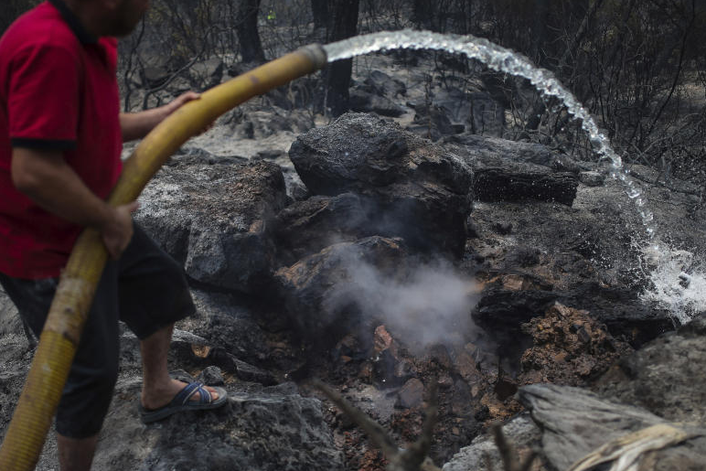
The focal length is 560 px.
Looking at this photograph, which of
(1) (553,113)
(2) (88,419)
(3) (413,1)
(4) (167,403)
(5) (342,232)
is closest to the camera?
(2) (88,419)

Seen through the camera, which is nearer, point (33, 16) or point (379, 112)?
point (33, 16)

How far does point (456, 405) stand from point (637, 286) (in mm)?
1818

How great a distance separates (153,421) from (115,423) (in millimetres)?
169

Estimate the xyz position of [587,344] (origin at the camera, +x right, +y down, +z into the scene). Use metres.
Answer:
(1.19, 0.55, 2.83)

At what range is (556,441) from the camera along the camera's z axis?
168 cm

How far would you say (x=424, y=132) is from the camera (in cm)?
757

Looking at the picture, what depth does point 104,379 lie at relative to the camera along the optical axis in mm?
1538

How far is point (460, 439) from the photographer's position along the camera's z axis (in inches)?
103

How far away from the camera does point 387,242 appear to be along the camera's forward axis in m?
3.41

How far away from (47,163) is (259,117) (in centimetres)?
685

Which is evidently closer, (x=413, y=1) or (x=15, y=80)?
(x=15, y=80)

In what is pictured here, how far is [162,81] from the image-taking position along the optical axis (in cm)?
934

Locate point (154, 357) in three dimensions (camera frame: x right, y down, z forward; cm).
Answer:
(-67, 41, 192)

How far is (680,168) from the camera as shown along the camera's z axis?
19.8ft

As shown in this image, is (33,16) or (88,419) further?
(88,419)

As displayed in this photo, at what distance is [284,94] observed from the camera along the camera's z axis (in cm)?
912

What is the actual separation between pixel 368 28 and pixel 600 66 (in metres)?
7.58

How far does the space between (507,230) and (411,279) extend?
4.10 ft

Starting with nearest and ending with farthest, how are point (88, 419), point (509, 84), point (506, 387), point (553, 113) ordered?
point (88, 419) → point (506, 387) → point (553, 113) → point (509, 84)

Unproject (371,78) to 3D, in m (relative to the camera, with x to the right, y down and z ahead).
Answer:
(0.35, -2.86, 10.31)

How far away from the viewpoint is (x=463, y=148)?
5421mm

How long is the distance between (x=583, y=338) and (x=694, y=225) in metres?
2.63
